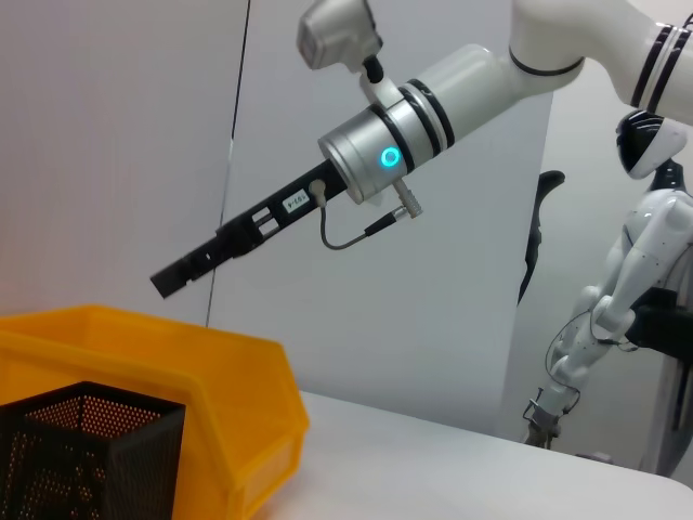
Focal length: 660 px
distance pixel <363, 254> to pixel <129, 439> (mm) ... 553
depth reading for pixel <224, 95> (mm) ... 844
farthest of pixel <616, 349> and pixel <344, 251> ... pixel <616, 349>
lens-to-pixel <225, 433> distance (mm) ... 537
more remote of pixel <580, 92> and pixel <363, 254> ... pixel <580, 92>
